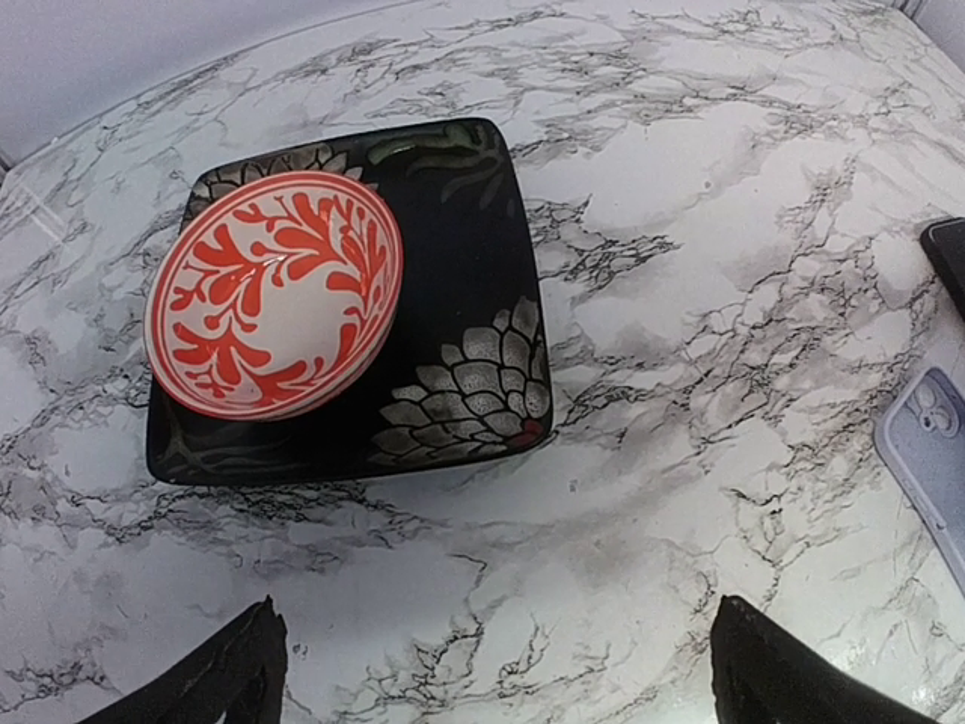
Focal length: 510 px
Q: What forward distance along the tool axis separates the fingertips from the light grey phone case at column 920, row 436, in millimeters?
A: 119 millimeters
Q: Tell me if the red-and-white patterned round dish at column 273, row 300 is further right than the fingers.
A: No
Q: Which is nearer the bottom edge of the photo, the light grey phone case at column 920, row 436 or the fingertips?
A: The fingertips
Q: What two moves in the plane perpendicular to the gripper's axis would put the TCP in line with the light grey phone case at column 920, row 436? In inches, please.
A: Right 9.5 inches, down 1.4 inches
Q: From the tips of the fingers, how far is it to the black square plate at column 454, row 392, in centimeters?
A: 13.8 centimeters
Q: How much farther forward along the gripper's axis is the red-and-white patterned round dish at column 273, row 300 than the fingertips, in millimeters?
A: 159 millimeters
